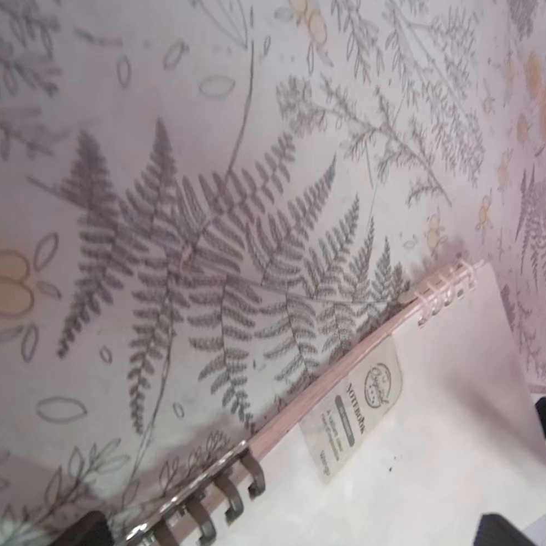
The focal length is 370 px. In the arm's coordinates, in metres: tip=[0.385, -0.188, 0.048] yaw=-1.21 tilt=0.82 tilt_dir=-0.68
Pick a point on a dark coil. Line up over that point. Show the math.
Dark coil: at (204, 525)
Where the gripper would land: (235, 478)
Error right in the image: about -0.011 m
Error up in the image: about -0.011 m
Image right, in the arm's axes = (cos(yaw), sin(yaw)) = (cos(-1.21), sin(-1.21)) = (0.353, -0.936)
Image up, in the arm's axes = (-sin(yaw), cos(yaw)) = (0.936, 0.353)
Move = error right * image right + error up * image up = -0.011 * (0.353, -0.936) + (-0.011) * (0.936, 0.353) = (-0.014, 0.006) m
Target = tip + move = (0.385, -0.188) + (-0.014, 0.006) = (0.371, -0.182) m
Distance to move = sqrt((-0.014)^2 + 0.006^2) = 0.015 m
Already lined up (within 0.02 m)? 0.015 < 0.02, so yes
